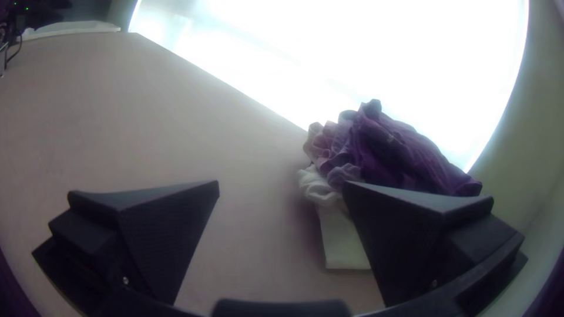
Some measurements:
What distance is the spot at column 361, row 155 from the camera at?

24.0cm

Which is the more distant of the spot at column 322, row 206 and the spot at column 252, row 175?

The spot at column 252, row 175

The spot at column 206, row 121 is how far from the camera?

36.5cm

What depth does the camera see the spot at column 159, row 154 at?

23.8cm

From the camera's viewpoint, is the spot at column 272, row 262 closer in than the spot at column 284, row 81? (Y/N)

Y

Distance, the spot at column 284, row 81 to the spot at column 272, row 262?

59.0cm

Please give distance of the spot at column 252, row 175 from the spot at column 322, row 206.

11.5cm

